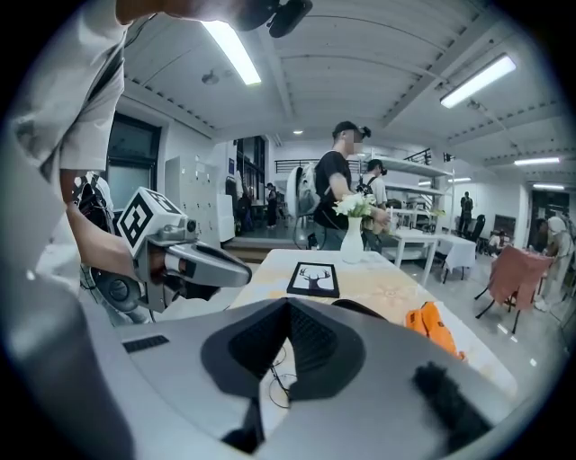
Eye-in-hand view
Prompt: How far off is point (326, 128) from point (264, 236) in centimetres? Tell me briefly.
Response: It's about 245 centimetres.

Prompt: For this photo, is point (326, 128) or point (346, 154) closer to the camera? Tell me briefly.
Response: Closer: point (346, 154)

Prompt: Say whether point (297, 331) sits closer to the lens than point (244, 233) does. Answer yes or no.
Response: yes

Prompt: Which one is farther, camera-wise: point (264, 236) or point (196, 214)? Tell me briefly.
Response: Looks like point (264, 236).

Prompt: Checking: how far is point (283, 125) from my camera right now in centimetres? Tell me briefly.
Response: Around 199 centimetres.

